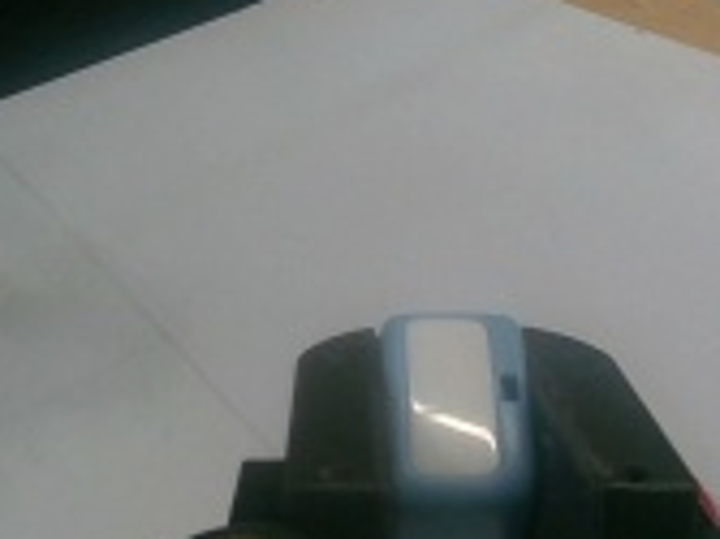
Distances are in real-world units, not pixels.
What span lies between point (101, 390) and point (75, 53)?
0.438 meters

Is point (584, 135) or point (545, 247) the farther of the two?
point (584, 135)

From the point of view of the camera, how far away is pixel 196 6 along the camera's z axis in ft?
2.510

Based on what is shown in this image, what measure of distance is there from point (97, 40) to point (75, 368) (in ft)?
1.435

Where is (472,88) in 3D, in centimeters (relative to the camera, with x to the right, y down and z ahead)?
(5.4, -8.5, 45.6)

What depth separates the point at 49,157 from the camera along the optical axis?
44.9 cm

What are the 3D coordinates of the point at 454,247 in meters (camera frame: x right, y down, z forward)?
(0.036, -0.007, 0.355)

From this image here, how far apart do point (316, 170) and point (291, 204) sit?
0.027 m

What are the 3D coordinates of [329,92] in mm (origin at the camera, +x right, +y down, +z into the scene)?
(-15, -86, 470)

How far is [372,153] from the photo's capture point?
16.44 inches

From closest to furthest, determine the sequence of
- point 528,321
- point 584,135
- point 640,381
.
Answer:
point 640,381 < point 528,321 < point 584,135

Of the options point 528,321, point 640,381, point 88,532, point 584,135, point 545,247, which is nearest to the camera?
point 88,532

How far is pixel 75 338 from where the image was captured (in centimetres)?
33.8

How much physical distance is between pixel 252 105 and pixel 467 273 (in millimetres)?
177

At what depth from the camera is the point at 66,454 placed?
0.951 feet

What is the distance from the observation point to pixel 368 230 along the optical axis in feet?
1.217

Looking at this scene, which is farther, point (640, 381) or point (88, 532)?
point (640, 381)

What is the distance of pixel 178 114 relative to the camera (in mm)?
469

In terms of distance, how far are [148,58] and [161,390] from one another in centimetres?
27.2

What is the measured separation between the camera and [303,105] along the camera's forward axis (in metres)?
0.462

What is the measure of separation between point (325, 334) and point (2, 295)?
134mm

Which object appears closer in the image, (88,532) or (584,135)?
(88,532)

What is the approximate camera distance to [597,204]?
367mm
